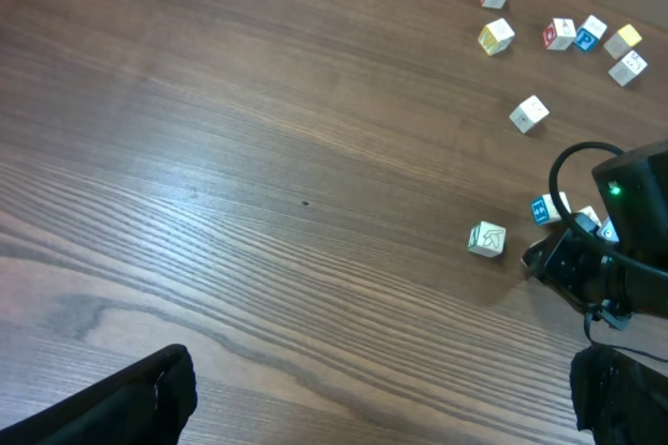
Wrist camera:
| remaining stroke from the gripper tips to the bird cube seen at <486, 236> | 31.8 cm. |
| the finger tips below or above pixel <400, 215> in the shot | Below. |
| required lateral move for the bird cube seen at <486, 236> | Right. |
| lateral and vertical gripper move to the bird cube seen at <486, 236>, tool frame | Right by 10.4 cm, then down by 13.4 cm. |
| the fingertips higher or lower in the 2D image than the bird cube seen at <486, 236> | Lower. |
